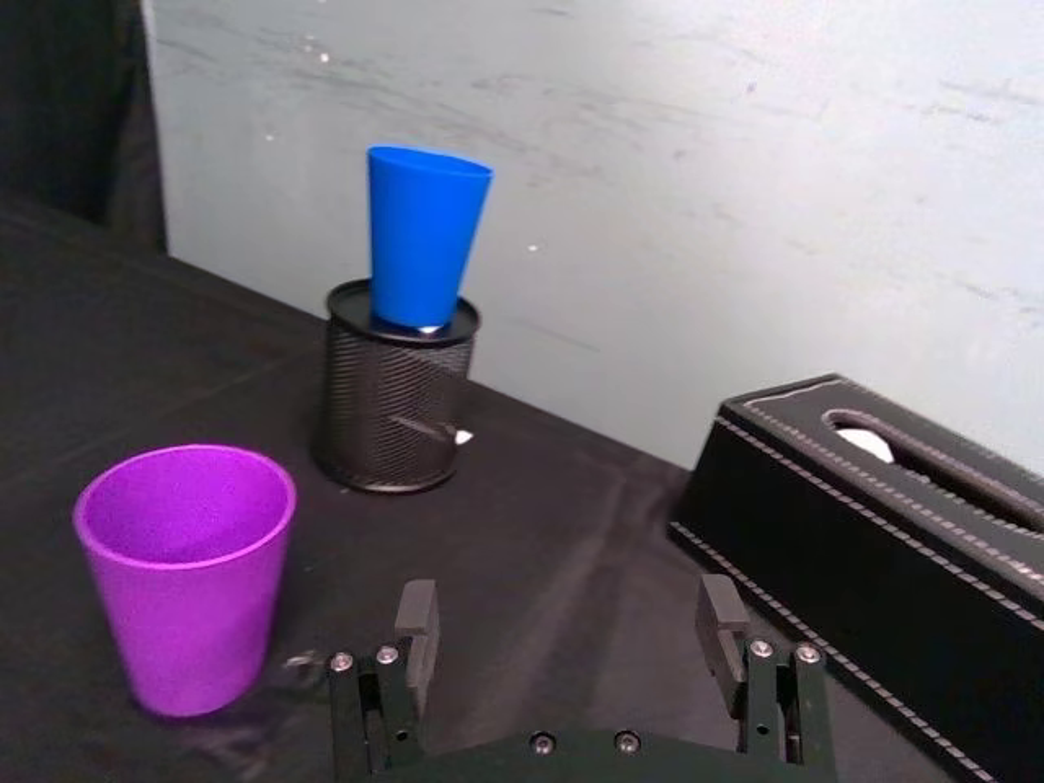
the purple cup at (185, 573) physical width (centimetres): 6
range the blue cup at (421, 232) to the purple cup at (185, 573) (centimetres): 19
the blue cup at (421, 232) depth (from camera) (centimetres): 31
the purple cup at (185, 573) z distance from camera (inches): 7
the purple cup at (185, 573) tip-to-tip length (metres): 0.09
